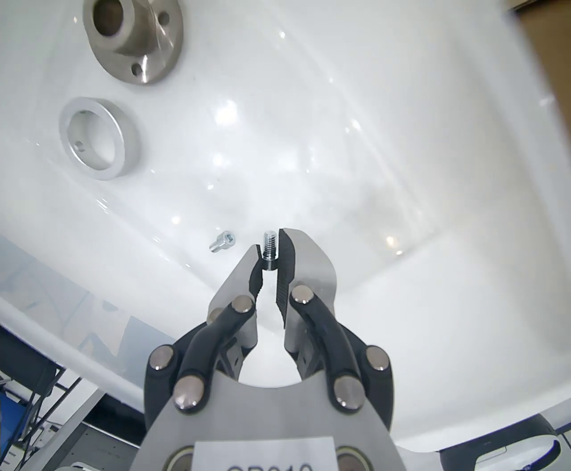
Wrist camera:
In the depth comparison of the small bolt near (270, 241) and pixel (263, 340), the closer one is the small bolt near (270, 241).
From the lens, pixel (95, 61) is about 13 centimeters away.
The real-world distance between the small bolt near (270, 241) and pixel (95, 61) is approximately 17 centimeters.
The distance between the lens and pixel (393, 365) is 24 centimeters.
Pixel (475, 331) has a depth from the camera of 20 centimeters.
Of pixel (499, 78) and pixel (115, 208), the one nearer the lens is pixel (499, 78).
